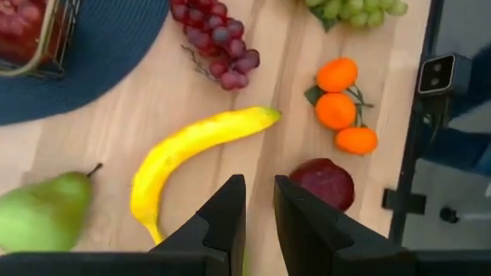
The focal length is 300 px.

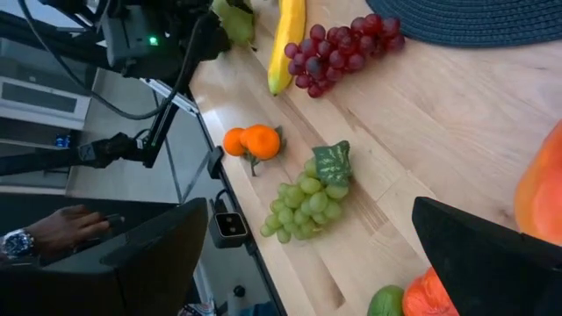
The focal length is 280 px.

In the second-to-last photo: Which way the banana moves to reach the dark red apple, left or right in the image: right.
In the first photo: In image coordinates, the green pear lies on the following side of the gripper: left.
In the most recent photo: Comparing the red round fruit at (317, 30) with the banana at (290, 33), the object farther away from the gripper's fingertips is the banana.
